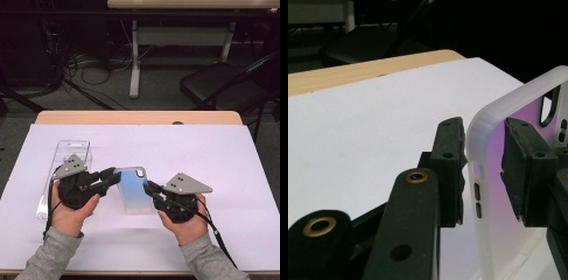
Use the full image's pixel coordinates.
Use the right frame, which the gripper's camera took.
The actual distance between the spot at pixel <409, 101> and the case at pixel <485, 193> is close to 345 mm.
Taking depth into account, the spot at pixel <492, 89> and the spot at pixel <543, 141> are 452 mm apart.
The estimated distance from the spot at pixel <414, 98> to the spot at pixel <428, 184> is 381 mm.
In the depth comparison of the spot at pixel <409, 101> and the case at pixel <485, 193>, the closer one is the case at pixel <485, 193>.
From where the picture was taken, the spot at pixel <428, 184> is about 70 mm away.
